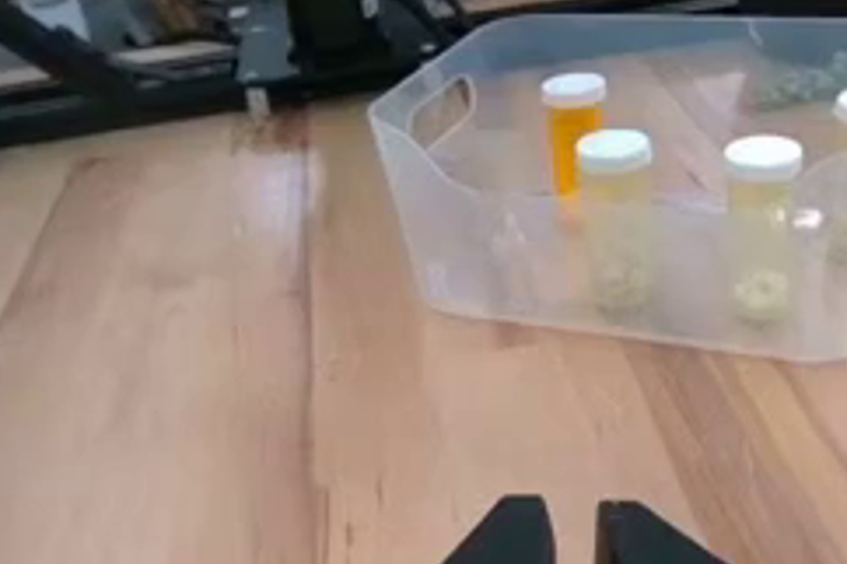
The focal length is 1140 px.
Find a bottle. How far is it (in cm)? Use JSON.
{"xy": [757, 159], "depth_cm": 39.1}
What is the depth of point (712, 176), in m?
0.543
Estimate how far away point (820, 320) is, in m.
0.399
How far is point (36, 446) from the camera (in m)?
0.417
